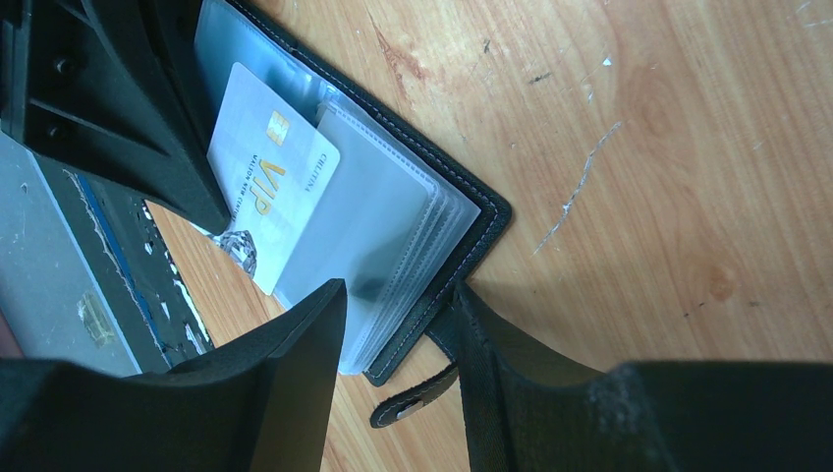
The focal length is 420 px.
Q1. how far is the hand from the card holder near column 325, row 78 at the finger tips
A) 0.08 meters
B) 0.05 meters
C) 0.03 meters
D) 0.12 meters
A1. A

